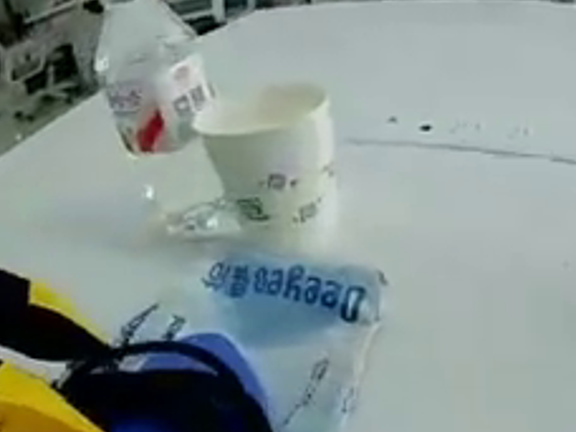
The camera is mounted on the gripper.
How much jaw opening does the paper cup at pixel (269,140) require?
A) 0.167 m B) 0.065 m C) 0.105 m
B
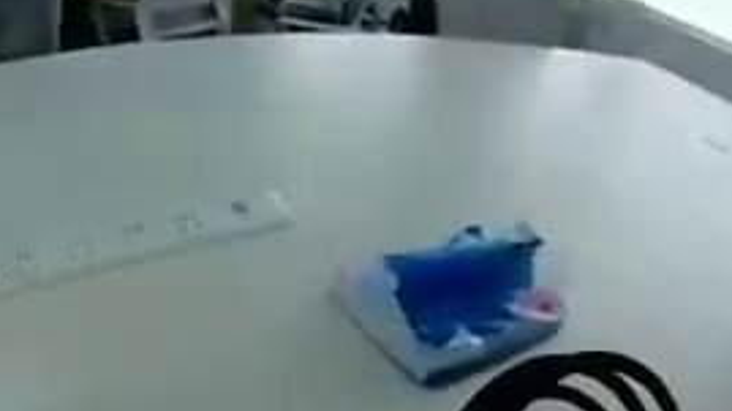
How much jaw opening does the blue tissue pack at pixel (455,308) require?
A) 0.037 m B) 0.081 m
B
